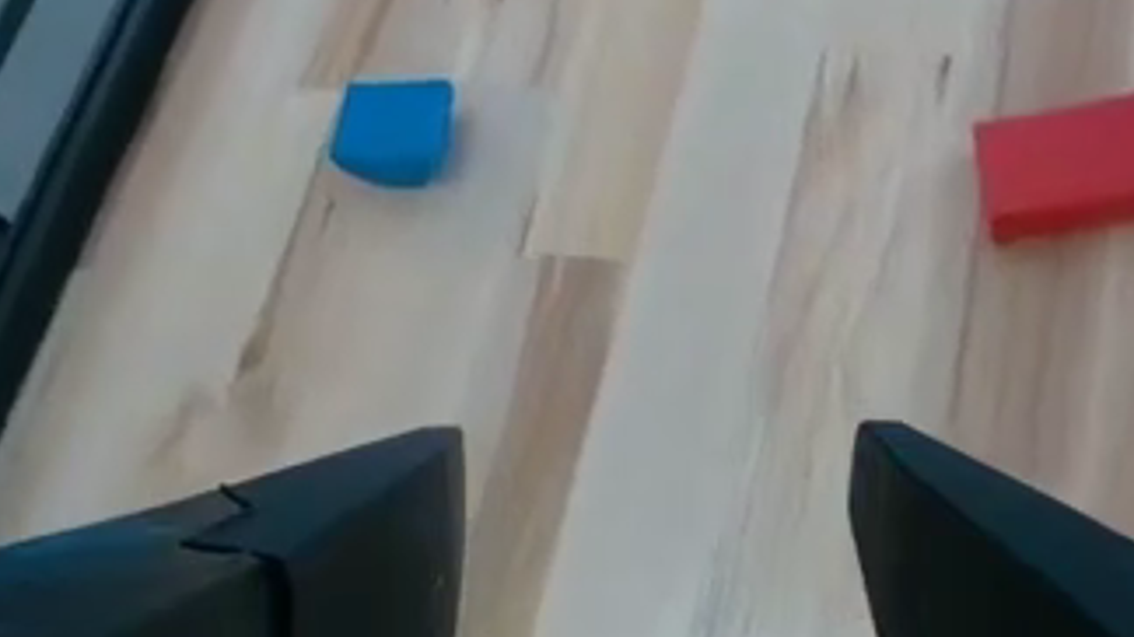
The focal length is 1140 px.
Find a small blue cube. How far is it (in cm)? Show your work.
Location: (393, 117)
Edge pixels: (337, 133), (449, 133)
Apparent span = 449 - 337 = 112 px
Actual span ~ 4.0 cm
Distance from the camera = focal length * actual span / apparent span = 1140 * 4.0 / 112 = 40.7 cm
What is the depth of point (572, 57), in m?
0.394
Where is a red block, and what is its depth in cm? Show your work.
Location: (1125, 159)
Edge pixels: (1095, 104), (1117, 221)
Apparent span = sqrt((1117 - 1095)**2 + (221 - 104)**2) = 119 px
Actual span ~ 3.2 cm
Distance from the camera = focal length * actual span / apparent span = 1140 * 3.2 / 119 = 30.7 cm
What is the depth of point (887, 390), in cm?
30.6
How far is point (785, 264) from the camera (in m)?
0.333
